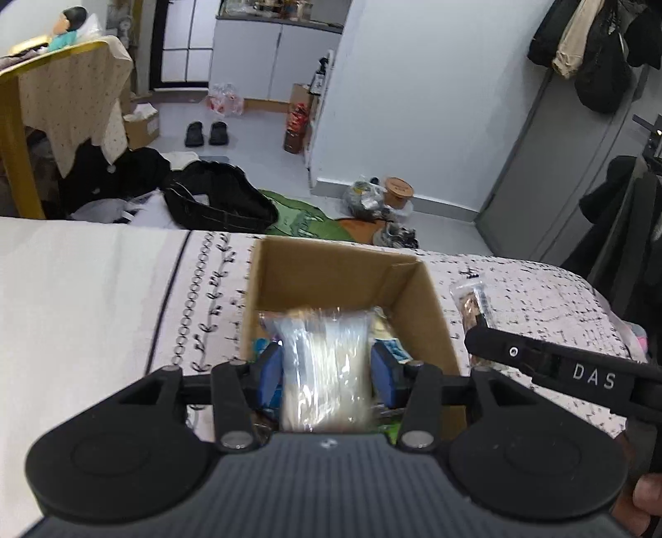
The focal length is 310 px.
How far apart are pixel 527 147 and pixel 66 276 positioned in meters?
1.698

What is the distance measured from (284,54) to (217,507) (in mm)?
2471

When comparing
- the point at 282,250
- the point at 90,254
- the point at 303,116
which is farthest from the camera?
the point at 303,116

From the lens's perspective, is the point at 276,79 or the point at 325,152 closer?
the point at 325,152

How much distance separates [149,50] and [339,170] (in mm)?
2364

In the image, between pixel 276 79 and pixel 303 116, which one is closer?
pixel 303 116

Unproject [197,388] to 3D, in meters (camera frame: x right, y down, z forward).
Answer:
(-0.042, 0.036, 0.088)

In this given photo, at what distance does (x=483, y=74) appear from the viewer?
1.006 metres

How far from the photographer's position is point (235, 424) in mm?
65

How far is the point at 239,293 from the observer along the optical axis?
33.4 centimetres

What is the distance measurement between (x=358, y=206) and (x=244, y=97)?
1.571 meters

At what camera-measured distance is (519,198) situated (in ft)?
4.119

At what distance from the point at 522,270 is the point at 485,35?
1.112m

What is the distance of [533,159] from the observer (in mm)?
1146

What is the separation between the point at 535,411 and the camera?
0.197ft

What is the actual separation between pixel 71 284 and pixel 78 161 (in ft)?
2.628

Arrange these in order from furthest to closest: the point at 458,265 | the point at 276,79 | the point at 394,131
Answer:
the point at 276,79 > the point at 394,131 > the point at 458,265

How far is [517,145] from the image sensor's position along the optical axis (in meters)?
1.236

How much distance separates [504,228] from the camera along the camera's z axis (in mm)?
1359

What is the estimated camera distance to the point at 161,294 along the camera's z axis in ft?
1.008

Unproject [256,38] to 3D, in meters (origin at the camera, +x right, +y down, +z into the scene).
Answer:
(-0.519, -1.733, 1.709)

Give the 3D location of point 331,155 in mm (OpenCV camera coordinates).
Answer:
(15, -547, 1322)

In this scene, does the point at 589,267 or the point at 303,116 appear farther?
the point at 303,116
